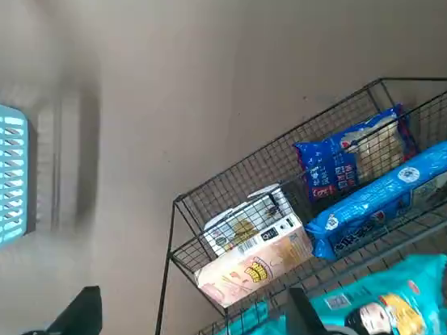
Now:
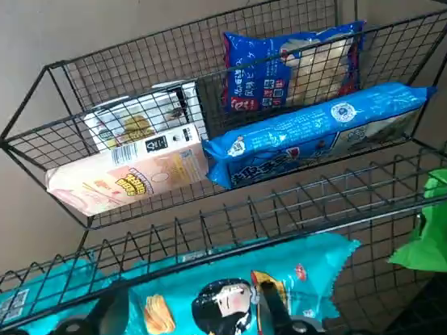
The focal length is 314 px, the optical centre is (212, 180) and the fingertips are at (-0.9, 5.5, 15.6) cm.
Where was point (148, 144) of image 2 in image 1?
[263, 235]
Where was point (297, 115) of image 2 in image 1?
[371, 186]
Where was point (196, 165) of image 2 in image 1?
[302, 245]
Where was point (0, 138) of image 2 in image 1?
[168, 250]
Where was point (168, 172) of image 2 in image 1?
[282, 255]
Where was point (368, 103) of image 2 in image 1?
[428, 162]
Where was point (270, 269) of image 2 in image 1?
[391, 291]
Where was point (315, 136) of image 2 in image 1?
[392, 198]
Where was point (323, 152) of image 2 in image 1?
[405, 209]
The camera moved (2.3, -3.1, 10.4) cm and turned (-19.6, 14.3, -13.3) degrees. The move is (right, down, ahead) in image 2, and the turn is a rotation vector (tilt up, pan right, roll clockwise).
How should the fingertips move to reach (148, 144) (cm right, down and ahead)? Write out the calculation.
Same point in image 1: (263, 235)
Lens distortion: small
With the camera's turn undone = (263, 235) rotated by (19.6, -14.3, 13.3) degrees = (183, 128)
Parallax in x = 183 - 148 = 35 px
Pixels from centre = 183 - 212 = -29 px
Depth = (focal length · move right - pixels from centre · move ahead) / parallax = (314 · 2.3 - (-29) · 10.4) / 35 = (722.2 - (-301.6)) / 35 = 1023.8 / 35 = 29.3 cm
Right of the camera = (x - centre x) · depth / focal length = (148 - 212) · 29.3 / 314 = -6.0 cm
Down from the camera = (y - centre y) · depth / focal length = (144 - 180) · 29.3 / 314 = -3.4 cm
Offset = (right, down, depth) - fingertips = (-6.0, -3.4, 29.3) - (-0.9, 5.5, 15.6) = (-5.1, -8.9, 13.7) cm
Between the fingers? no
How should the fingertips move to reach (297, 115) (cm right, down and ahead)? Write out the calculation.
Same point in image 1: (371, 186)
Lens distortion: small
With the camera's turn undone = (371, 186) rotated by (19.6, -14.3, 13.3) degrees = (292, 106)
Parallax in y = 106 - 115 = -9 px, too small to triangulate
Depth by eye ≈ 31.1 cm
Right of the camera = (x - centre x) · depth / focal length = (297 - 212) · 31.1 / 314 = 8.4 cm
Down from the camera = (y - centre y) · depth / focal length = (115 - 180) · 31.1 / 314 = -6.4 cm
Offset = (right, down, depth) - fingertips = (8.4, -6.4, 31.1) - (-0.9, 5.5, 15.6) = (9.3, -11.9, 15.5) cm
Between the fingers? no
